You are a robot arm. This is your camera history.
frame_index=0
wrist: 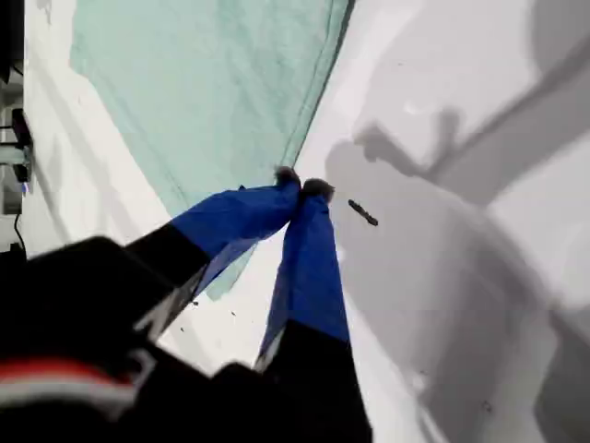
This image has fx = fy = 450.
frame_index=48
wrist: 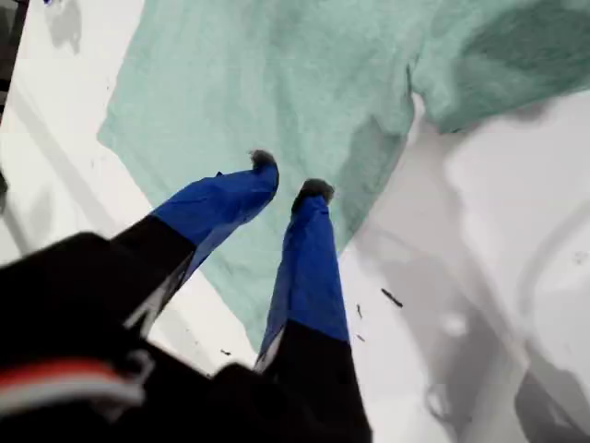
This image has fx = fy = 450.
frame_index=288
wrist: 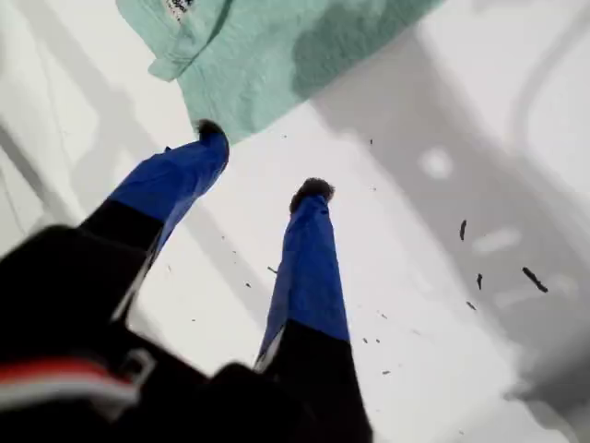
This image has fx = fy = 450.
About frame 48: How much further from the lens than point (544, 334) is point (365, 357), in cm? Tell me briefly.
6.2 cm, approximately.
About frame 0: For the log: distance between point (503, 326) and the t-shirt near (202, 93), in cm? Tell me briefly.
Around 18.1 cm, point to point.
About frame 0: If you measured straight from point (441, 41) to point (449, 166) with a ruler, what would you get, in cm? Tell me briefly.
About 3.8 cm.
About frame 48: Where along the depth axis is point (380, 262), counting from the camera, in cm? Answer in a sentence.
Point (380, 262) sits about 28.7 cm away.
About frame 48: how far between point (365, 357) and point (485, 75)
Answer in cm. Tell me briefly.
About 18.7 cm, straight-line.
